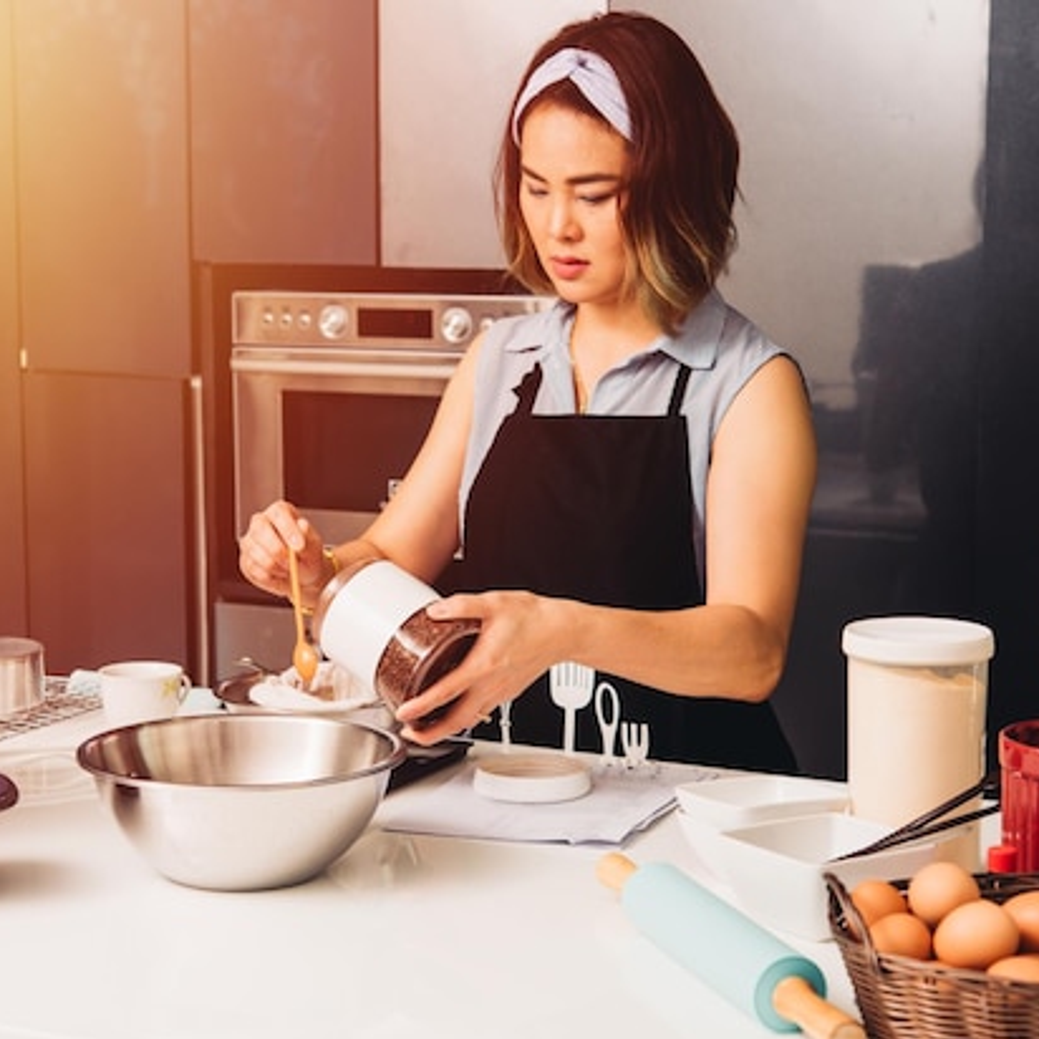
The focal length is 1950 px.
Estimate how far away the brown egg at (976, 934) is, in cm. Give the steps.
Opposite edges: (933, 936), (1019, 936)
True size ≈ 4.9 cm
Apparent size = 1019 − 933 = 86 px
Depth = focal length × true size ÷ apparent size = 1950 × 4.9 ÷ 86 = 111.1 cm
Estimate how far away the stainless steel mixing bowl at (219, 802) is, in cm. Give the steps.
Opposite edges: (75, 757), (402, 757)
True size ≈ 25.0 cm
Apparent size = 402 − 75 = 327 px
Depth = focal length × true size ÷ apparent size = 1950 × 25.0 ÷ 327 = 149.1 cm
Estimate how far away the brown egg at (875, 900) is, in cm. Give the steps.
Opposite edges: (855, 907), (901, 891)
True size ≈ 2.9 cm
Apparent size = √((901 − 855)² + (907 − 891)²) = 49 px
Depth = focal length × true size ÷ apparent size = 1950 × 2.9 ÷ 49 = 115.4 cm
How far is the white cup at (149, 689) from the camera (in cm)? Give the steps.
Opposite edges: (98, 687), (190, 687)
True size ≈ 9.3 cm
Apparent size = 190 − 98 = 92 px
Depth = focal length × true size ÷ apparent size = 1950 × 9.3 ÷ 92 = 197.1 cm
